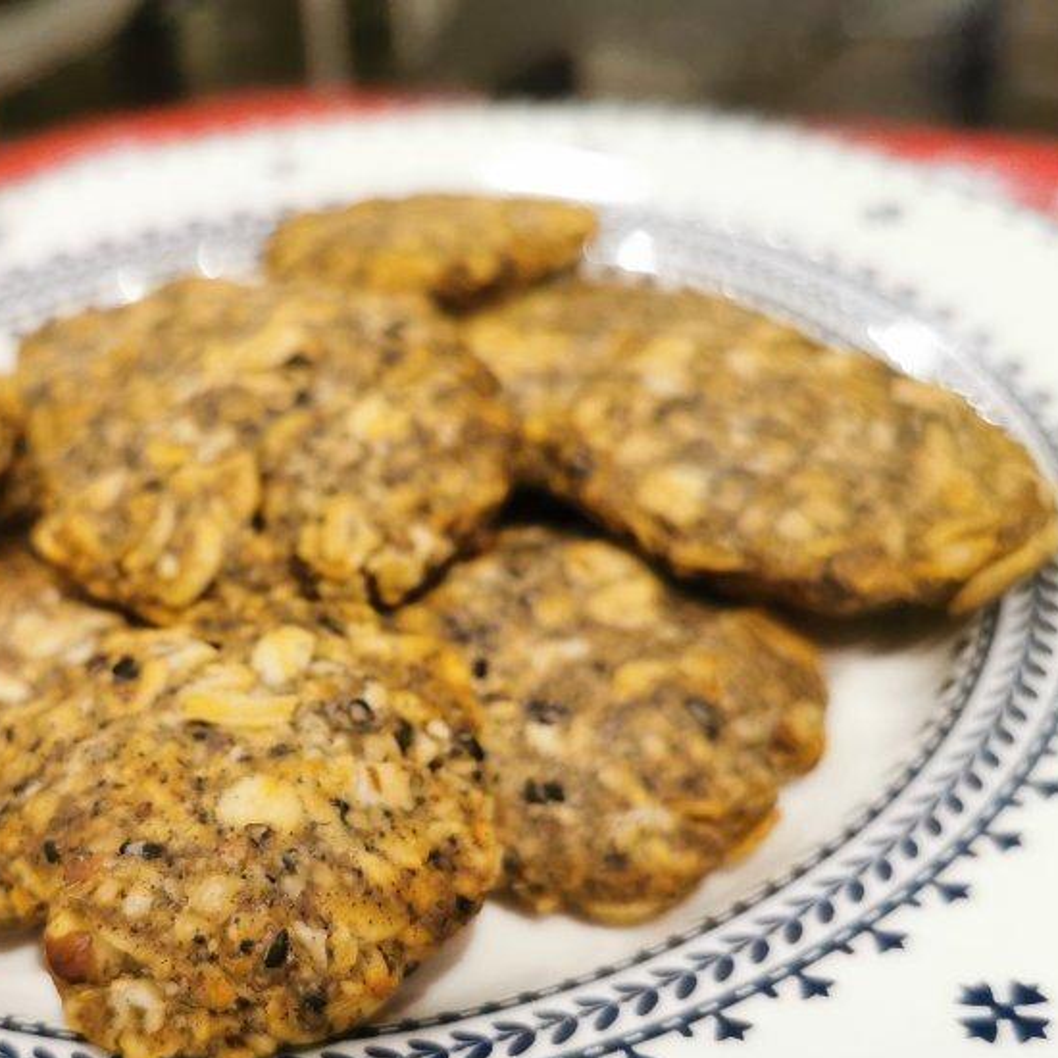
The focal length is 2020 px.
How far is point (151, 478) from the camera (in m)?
0.249
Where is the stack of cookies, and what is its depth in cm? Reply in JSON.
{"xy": [335, 618], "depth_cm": 23.9}
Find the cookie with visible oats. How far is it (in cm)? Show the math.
Pixel: (766, 453)
Edge pixels: (466, 337), (1049, 556)
Span in the image = √((1049 − 466)² + (556 − 337)²) = 623 px
Physical span ≈ 7.5 cm
Distance from the camera = focal length × physical span / span in the image = 2020 × 7.5 / 623 = 24.3 cm
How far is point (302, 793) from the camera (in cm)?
21.5
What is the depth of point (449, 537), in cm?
24.4
